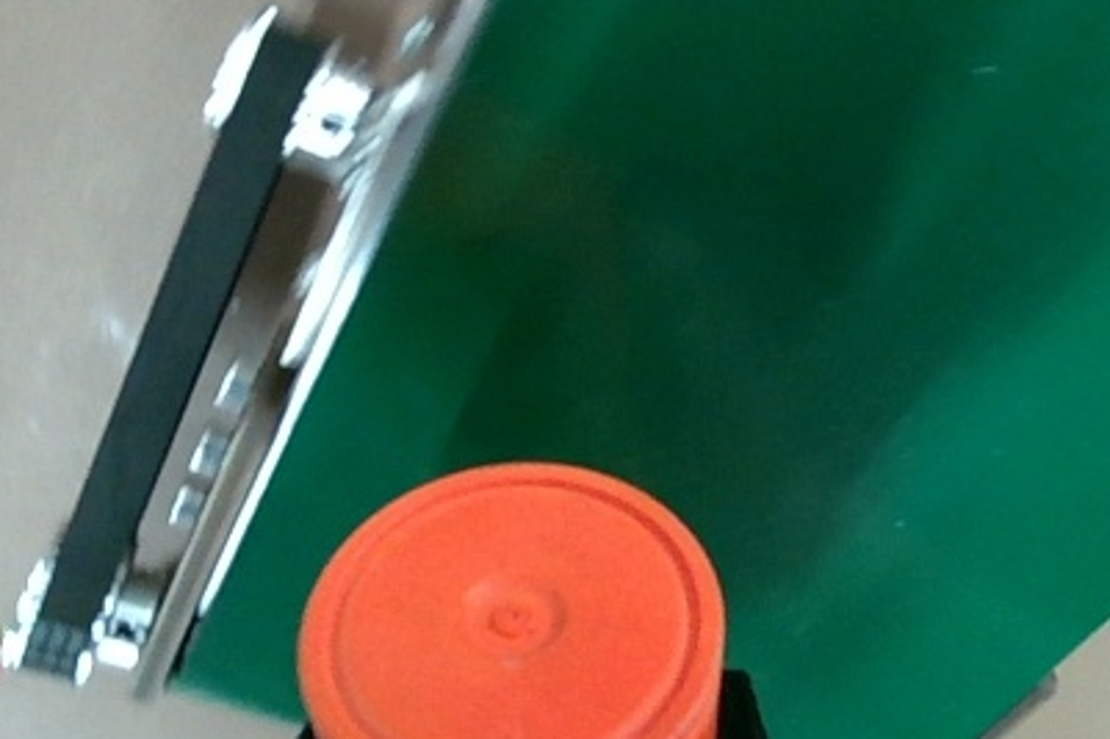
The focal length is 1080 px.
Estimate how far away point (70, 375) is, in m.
0.24
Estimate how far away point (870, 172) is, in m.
0.14
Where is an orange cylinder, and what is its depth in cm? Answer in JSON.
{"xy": [510, 637], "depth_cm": 11.3}
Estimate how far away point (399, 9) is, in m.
0.19
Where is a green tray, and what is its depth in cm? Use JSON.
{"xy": [961, 139], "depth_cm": 14.0}
